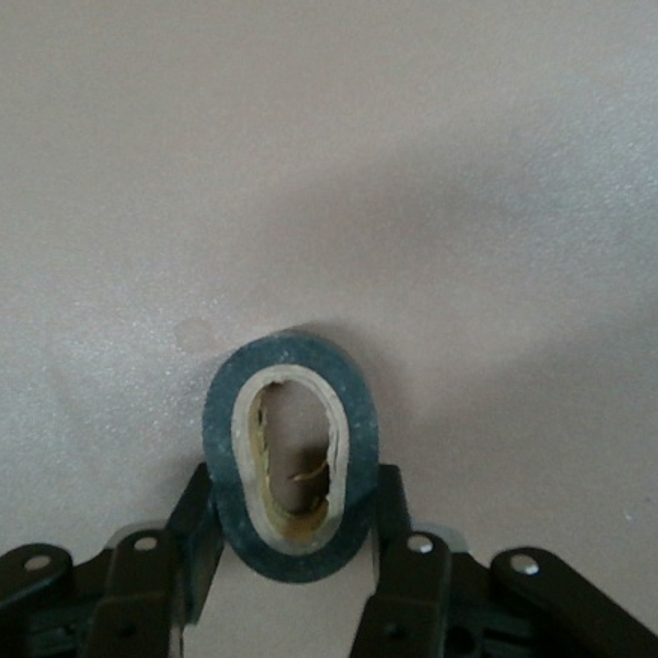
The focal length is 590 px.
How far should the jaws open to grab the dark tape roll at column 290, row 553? 4.2 cm
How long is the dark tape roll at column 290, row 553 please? 6.0 cm
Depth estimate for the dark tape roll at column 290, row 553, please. 14.0 cm
